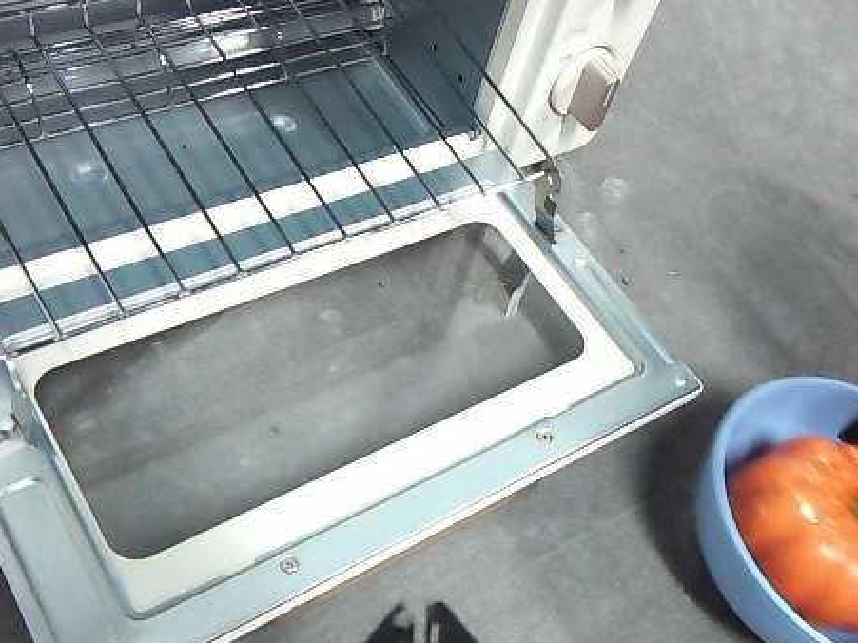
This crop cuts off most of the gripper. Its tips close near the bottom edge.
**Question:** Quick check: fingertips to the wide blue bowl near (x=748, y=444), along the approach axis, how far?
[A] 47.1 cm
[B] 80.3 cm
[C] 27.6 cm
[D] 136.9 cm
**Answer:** C

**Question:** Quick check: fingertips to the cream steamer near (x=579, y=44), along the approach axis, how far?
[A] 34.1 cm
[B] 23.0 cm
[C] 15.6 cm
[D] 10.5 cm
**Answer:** A

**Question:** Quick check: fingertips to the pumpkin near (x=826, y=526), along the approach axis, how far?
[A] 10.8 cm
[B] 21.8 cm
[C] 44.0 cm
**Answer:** B

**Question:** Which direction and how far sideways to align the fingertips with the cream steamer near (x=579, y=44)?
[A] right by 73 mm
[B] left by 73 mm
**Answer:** A

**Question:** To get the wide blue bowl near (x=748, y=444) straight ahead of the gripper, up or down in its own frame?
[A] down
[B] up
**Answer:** A

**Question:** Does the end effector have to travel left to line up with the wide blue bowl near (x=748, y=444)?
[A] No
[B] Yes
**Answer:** A

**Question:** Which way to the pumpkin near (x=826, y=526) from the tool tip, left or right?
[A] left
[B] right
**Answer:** B

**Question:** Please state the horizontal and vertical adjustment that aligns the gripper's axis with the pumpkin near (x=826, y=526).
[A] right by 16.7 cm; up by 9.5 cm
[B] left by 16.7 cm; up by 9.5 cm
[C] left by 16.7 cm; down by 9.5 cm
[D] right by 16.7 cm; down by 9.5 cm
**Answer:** D

